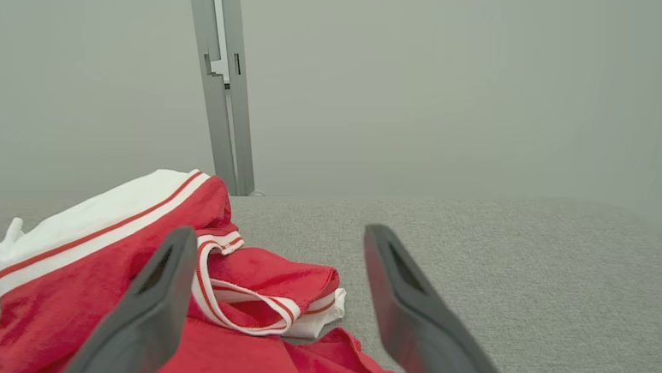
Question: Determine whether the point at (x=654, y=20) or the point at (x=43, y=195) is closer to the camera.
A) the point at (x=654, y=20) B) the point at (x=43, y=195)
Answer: A

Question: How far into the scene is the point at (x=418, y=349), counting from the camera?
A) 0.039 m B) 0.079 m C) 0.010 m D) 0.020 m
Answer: B

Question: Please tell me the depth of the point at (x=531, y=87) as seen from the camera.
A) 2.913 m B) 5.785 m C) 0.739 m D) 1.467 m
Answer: C

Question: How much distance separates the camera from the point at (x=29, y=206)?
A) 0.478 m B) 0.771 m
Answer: A

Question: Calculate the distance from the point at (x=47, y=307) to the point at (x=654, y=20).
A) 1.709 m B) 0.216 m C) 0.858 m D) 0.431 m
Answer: C

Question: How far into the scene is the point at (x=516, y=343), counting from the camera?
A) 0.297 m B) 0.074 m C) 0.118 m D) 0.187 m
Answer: A

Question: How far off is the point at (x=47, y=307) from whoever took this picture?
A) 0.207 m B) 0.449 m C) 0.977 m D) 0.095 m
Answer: A

